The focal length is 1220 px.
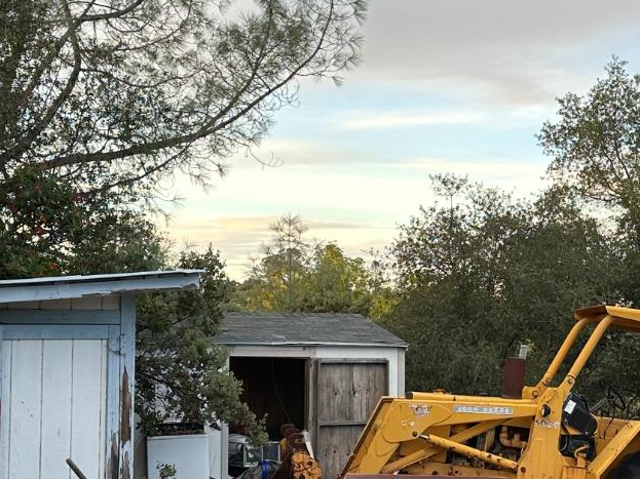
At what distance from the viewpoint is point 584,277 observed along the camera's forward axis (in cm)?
1989

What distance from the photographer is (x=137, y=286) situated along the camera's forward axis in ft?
24.9

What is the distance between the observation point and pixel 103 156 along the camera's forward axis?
13.9 metres

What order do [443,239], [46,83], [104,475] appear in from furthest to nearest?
[443,239] → [46,83] → [104,475]

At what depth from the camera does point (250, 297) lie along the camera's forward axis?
44300 mm

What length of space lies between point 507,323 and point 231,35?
314 inches

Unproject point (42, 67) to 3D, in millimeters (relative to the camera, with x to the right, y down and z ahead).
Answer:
(-3010, -1867, 13337)

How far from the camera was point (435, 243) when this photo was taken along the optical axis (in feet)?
69.1

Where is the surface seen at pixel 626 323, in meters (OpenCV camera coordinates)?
(2.91, 0.81, 11.58)

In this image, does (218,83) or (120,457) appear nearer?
(120,457)

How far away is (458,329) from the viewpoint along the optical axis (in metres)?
20.2

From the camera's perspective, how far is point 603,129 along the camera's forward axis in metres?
23.3

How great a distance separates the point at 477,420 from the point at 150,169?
5028 millimetres

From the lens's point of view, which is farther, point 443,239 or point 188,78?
point 443,239

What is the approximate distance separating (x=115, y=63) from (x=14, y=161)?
1603 millimetres

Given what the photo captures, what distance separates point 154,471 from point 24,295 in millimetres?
7529

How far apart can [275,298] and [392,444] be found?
3288 centimetres

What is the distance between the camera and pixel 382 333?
713 inches

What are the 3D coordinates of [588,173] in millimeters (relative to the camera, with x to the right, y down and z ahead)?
(5182, -1261, 23624)

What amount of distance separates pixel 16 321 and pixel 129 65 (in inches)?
284

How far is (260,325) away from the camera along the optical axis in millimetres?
18463

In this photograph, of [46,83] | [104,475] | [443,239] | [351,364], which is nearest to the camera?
[104,475]
